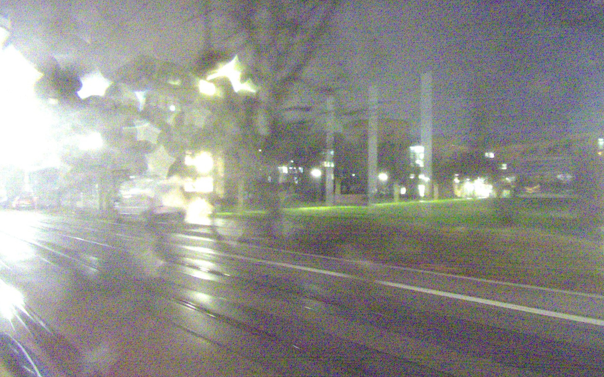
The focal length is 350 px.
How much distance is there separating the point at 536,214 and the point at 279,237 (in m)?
16.7

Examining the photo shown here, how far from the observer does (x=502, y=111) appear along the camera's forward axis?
27.4 m

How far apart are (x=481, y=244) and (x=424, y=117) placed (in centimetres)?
1265

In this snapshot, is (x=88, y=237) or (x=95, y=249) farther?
(x=88, y=237)

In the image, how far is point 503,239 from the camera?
760cm

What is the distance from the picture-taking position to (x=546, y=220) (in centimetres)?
1683

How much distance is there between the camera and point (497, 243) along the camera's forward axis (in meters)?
7.64

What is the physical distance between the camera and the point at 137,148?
52360mm

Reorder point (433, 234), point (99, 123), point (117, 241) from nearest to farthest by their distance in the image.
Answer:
point (433, 234) → point (117, 241) → point (99, 123)

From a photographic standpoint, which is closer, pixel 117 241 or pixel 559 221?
pixel 117 241

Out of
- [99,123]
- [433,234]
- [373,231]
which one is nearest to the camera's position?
[433,234]

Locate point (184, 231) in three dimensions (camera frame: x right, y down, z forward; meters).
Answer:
(-5.23, 1.85, 15.46)

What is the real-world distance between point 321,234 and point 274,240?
2.19 metres

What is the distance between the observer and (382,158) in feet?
137

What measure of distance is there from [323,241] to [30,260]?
736 centimetres

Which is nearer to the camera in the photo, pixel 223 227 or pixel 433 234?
pixel 433 234

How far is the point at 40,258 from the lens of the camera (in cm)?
854

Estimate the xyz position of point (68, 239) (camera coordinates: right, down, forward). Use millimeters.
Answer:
(-8557, 1826, 12786)

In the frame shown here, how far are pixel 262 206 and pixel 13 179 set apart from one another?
3842 cm

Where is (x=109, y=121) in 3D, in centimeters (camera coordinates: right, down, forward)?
(-3252, -1097, 5902)

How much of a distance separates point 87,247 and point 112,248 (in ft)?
2.15

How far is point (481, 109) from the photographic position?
26607 mm

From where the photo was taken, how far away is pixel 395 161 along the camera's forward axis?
4128cm
